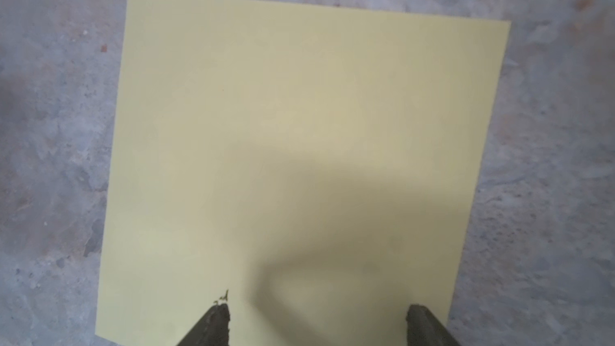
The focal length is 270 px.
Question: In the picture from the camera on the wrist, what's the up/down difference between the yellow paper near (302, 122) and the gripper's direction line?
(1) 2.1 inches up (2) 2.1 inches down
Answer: (1) 2.1 inches up

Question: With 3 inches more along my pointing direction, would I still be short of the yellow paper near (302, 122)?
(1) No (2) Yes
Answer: (1) No

